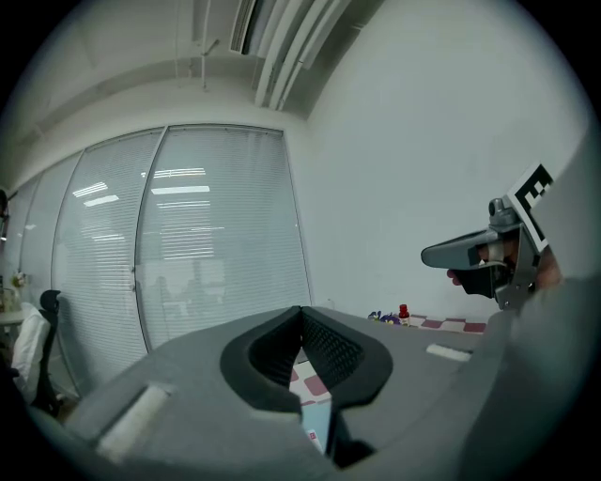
1. What is the depth value of point <203, 268>?
71.0 cm
2. What is the distance between point <262, 136> and point <343, 239>, measured point to point?
113.1 cm
3. Of point <244, 123> and point <257, 269>, which lies nearer to the camera?
point <257, 269>
4. Find which of point <262, 136> and point <343, 239> lies farther from the camera.
point <262, 136>
5. How far is point <223, 198> away from point <244, 123>?
79.9 cm
6. Is point <223, 198> set back farther from the camera than point <276, 191>? Answer yes or no.
no
